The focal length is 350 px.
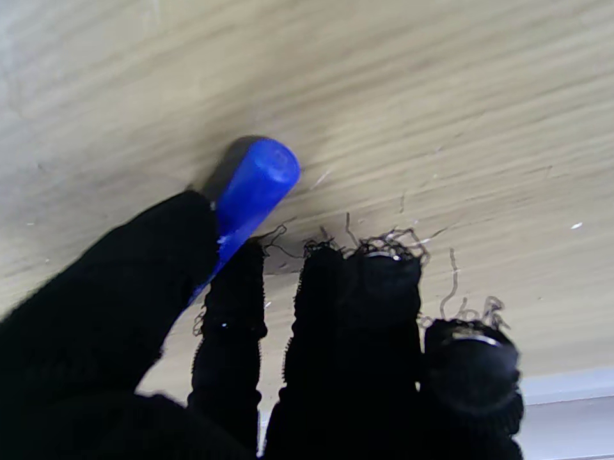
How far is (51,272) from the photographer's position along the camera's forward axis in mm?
133

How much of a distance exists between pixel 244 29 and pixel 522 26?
5.5 cm

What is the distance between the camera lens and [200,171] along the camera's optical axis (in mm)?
96

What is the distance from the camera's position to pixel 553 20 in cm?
7.1

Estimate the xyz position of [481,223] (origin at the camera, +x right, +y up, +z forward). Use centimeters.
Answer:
(6.3, 0.2, 12.9)

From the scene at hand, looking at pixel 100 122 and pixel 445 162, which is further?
pixel 445 162

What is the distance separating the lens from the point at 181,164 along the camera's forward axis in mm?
93

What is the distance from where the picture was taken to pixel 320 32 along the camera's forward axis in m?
0.069

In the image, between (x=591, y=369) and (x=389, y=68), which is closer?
(x=389, y=68)

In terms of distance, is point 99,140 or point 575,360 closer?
point 99,140

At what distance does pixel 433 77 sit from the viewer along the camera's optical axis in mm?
79

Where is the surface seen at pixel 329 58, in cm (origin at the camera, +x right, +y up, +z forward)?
(0.4, 3.5, 7.3)

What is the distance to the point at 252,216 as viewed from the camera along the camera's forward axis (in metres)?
0.096

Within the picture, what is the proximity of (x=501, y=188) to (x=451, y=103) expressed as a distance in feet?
0.142

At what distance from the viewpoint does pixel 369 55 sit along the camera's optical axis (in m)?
0.073

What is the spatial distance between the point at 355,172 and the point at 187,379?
0.842ft

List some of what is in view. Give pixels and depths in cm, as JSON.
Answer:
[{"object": "blue toothbrush", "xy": [254, 185], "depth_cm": 8.8}]

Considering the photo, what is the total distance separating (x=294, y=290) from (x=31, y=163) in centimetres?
10.7
